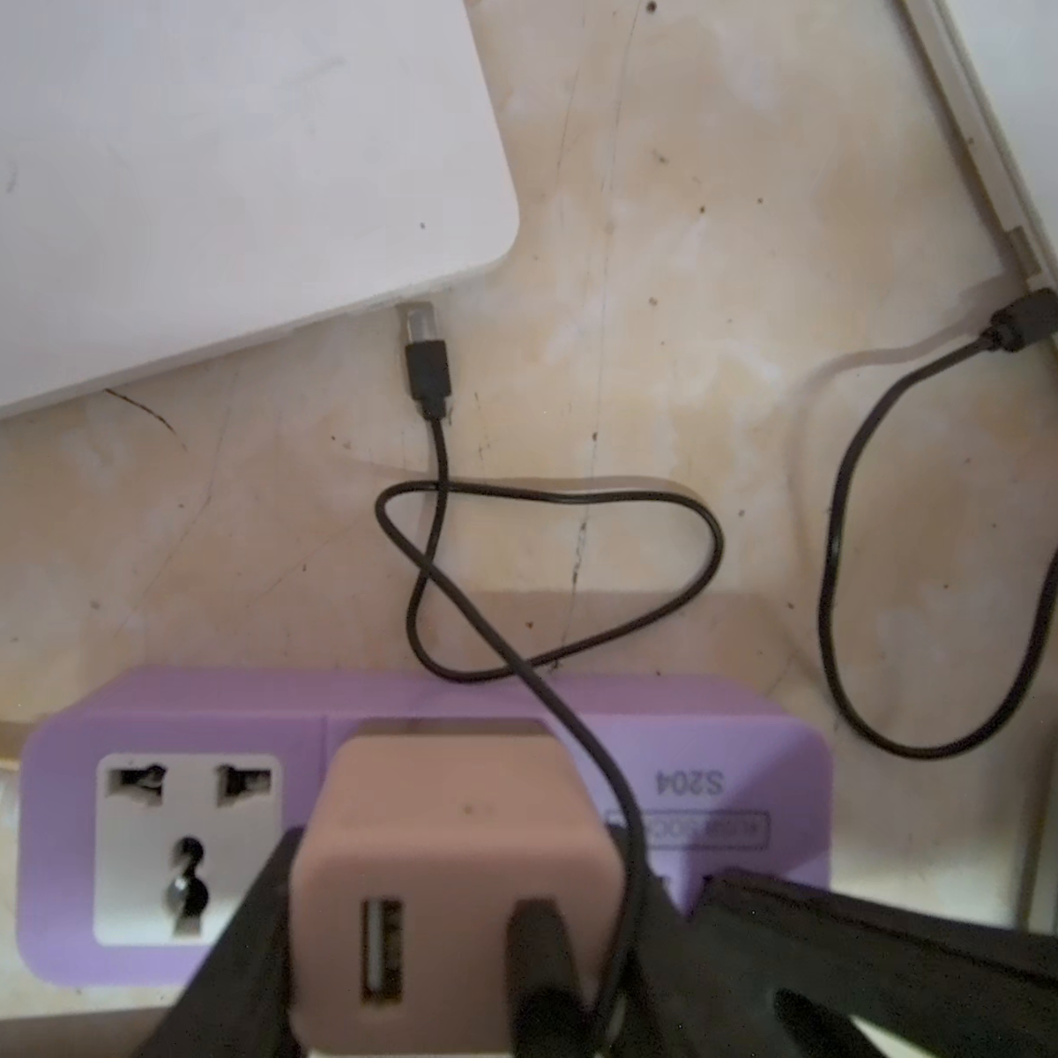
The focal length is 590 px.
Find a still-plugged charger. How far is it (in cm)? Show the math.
Pixel: (448, 825)
Endpoints: (289, 894), (621, 890)
Size in pixels = √((621 − 289)² + (894 − 890)²) = 332 px
Physical size ≈ 4.0 cm
Distance = focal length × physical size / size in pixels = 590 × 4.0 / 332 = 7.1 cm
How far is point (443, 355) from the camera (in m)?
0.137
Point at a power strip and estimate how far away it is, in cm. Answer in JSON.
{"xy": [723, 761], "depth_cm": 11.7}
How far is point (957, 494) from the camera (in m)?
0.153
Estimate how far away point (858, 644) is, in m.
0.152
